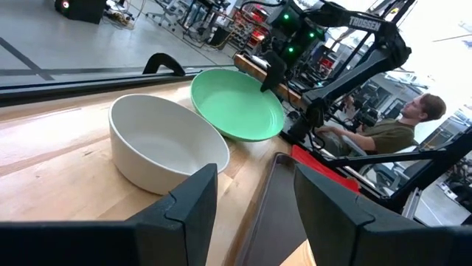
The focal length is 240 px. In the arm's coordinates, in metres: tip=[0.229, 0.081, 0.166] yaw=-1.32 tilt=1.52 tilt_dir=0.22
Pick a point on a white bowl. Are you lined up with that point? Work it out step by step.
White bowl: at (166, 144)
Spot straight below the gripper: below the picture
Offset right in the picture ≈ -0.058 m
Offset up in the picture ≈ 0.262 m
Picture right, in the arm's axes = (cos(yaw), sin(yaw)) = (cos(-1.32), sin(-1.32)) = (0.248, -0.969)
Picture up, in the arm's axes = (-sin(yaw), cos(yaw)) = (0.969, 0.248)
Move = offset right × picture right + offset up × picture up = -0.058 × (0.248, -0.969) + 0.262 × (0.969, 0.248) = (0.239, 0.121) m
Goal = tip + move = (0.229, 0.081) + (0.239, 0.121) = (0.468, 0.202) m
Length of the move = √(0.239² + 0.121²) = 0.268 m
Lined up (within 0.02 m)? 0.268 ≥ 0.02, so no
